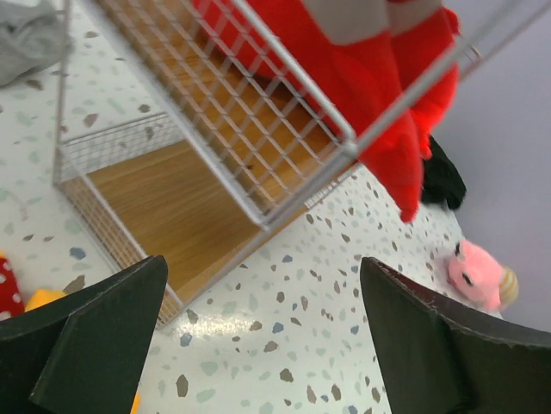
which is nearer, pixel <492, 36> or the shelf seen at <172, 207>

The shelf seen at <172, 207>.

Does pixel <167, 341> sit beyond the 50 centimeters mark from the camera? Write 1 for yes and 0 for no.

0

